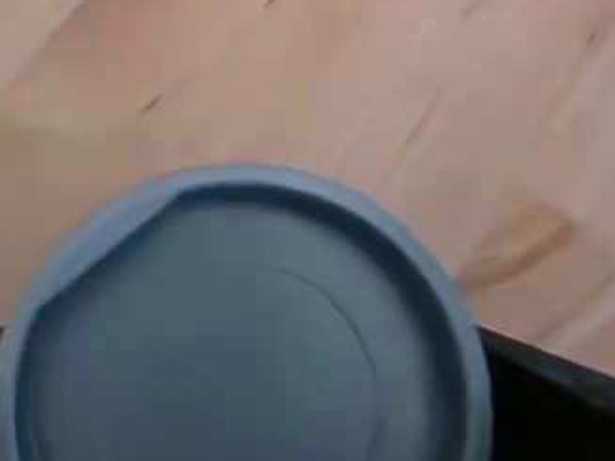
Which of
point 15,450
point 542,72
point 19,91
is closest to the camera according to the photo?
point 15,450

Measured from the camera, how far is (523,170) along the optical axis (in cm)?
13.0

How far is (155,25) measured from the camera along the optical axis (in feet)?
0.388

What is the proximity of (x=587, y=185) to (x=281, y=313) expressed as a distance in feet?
0.251

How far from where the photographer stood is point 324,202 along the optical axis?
0.295 ft

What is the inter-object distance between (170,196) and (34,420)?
1.45 inches

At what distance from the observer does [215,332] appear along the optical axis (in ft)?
0.282

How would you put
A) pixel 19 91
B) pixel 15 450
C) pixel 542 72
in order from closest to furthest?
pixel 15 450
pixel 19 91
pixel 542 72

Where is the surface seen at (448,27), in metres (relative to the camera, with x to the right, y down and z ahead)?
(0.028, -0.042, 0.133)

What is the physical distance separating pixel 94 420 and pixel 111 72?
67mm

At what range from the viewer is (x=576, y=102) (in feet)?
0.447

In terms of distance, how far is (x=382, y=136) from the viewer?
12.5 centimetres

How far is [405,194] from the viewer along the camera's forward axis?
0.405ft

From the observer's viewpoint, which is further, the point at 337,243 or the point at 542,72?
the point at 542,72

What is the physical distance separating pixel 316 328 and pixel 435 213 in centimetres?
4.5

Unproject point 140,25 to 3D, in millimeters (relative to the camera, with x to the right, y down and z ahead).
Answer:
(-33, -41, 118)

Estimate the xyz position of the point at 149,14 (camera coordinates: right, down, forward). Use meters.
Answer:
(-0.031, -0.043, 0.118)

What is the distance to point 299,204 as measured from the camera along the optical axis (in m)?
0.090

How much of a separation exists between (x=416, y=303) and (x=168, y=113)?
0.058m

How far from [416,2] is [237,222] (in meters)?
0.071

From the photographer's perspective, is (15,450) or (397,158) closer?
(15,450)

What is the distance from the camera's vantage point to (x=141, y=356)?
83 millimetres
